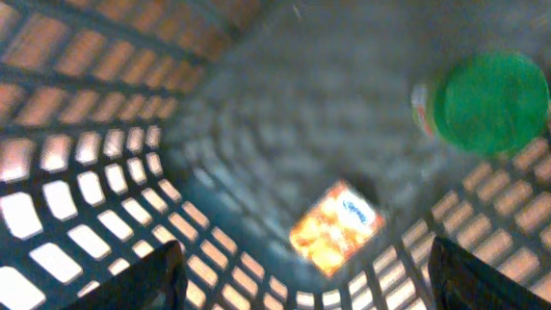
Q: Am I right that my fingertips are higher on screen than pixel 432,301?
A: yes
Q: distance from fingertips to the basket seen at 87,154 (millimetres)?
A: 191
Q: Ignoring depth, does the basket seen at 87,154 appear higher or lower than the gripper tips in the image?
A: higher
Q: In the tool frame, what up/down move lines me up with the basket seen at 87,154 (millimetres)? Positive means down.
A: 26
